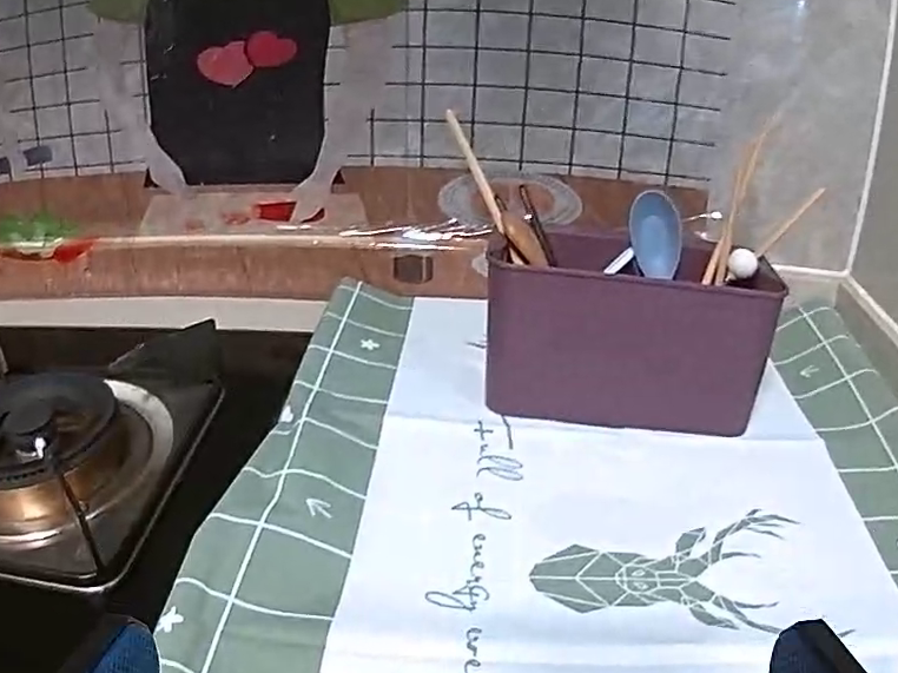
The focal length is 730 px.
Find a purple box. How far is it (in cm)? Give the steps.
Pixel: (592, 349)
Edge pixels: (488, 319), (770, 341)
Size in pixels = √((770 - 488)² + (341 - 319)²) = 283 px
Actual size ≈ 17.9 cm
Depth = focal length × actual size / size in pixels = 730 × 17.9 / 283 = 46.2 cm
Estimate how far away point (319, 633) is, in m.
0.311
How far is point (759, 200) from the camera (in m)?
0.567
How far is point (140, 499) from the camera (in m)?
0.373
